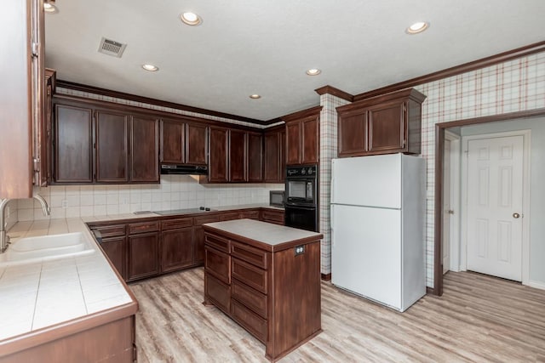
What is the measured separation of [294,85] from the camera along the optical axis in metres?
3.44

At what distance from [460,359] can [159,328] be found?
8.41ft

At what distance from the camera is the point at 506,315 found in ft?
8.69

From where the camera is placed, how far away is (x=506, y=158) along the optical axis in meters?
3.63

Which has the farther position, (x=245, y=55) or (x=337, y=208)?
(x=337, y=208)

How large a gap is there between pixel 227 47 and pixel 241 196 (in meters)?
3.29

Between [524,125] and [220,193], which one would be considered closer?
[524,125]

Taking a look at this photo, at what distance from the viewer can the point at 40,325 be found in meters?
0.91

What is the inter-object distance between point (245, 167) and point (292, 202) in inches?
54.5

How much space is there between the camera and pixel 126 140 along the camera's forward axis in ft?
11.7

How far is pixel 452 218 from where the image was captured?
4004mm

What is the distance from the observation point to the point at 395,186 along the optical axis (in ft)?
8.98

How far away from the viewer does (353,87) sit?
348 centimetres

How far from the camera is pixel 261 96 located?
3.87m

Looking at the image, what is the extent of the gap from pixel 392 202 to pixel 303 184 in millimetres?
1313

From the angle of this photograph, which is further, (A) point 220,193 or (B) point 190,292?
(A) point 220,193

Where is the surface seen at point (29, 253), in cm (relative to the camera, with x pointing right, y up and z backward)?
(-172, -51, -184)

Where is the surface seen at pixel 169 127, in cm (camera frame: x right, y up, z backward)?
(-157, 83, -394)

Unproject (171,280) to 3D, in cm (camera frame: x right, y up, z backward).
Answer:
(-142, -139, -363)

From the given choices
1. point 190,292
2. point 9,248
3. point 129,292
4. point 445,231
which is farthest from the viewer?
point 445,231

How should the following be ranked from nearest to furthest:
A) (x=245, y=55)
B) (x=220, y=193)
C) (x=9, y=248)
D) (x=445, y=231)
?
(x=9, y=248) < (x=245, y=55) < (x=445, y=231) < (x=220, y=193)

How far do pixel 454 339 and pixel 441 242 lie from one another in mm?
1206

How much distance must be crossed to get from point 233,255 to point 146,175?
83.6 inches
